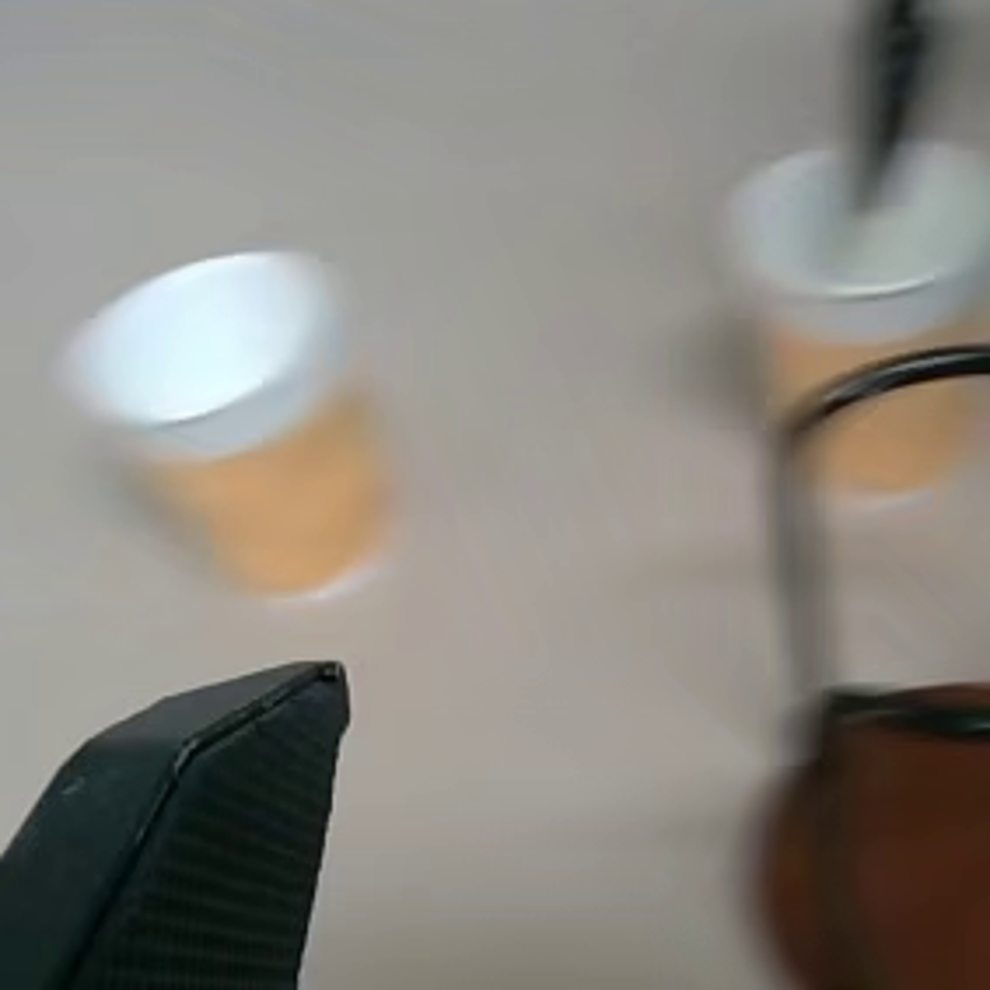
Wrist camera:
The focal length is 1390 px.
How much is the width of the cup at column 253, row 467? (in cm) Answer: It's about 6.6 centimeters across.
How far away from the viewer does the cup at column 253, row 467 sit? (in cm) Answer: It's 37.3 centimeters away.
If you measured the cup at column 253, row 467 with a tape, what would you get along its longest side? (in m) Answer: Roughly 0.098 meters at its longest.
